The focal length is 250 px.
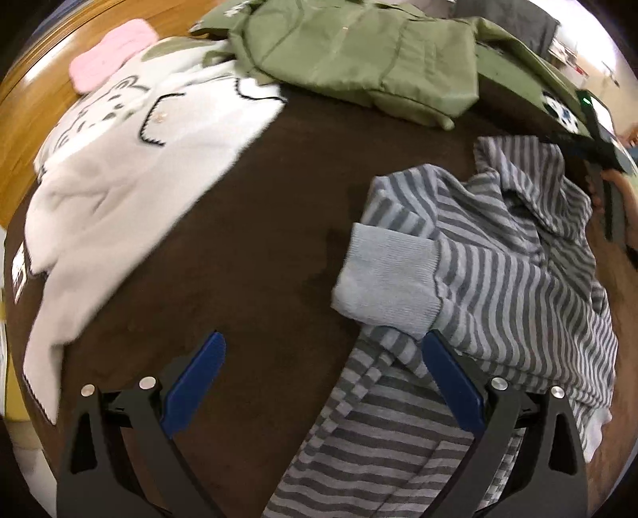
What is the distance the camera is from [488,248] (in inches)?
8.71

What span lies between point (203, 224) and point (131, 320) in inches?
5.39

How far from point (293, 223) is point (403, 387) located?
18.7 cm

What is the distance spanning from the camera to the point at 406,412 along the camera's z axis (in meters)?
0.17

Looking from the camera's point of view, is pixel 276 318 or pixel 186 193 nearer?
pixel 276 318

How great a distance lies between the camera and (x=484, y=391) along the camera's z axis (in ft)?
0.20

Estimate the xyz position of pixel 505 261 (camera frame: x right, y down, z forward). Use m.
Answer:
(0.191, -0.002, 0.200)

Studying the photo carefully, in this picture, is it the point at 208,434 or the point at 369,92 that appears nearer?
the point at 208,434

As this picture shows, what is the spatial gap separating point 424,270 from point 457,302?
0.133 feet

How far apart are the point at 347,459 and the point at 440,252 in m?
0.19

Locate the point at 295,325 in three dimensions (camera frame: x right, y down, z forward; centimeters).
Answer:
(-2.2, 5.3, 20.5)

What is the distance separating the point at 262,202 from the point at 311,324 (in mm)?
144

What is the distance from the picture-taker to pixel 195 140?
0.29 meters

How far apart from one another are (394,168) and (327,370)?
0.793ft

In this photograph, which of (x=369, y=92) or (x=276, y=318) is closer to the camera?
(x=276, y=318)

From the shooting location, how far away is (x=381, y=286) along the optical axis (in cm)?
17.8

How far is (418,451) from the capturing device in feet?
0.49

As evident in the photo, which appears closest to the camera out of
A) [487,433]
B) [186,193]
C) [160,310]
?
[487,433]

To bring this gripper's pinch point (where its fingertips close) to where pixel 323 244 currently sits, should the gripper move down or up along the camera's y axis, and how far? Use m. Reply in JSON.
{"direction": "up", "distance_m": 0.054}

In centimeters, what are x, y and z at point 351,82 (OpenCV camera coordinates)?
(4.8, -27.7, 29.6)

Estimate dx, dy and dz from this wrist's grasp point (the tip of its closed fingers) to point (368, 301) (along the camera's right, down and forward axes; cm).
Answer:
(3.5, -0.8, 4.1)

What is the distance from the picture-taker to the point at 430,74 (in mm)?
273

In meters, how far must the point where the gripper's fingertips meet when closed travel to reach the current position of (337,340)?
0.08

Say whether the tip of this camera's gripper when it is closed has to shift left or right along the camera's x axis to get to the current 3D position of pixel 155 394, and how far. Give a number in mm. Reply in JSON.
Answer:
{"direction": "left", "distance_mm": 55}

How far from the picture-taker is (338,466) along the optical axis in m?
0.14

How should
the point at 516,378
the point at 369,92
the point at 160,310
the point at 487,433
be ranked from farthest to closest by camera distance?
the point at 369,92
the point at 160,310
the point at 516,378
the point at 487,433

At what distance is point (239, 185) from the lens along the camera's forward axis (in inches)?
10.69
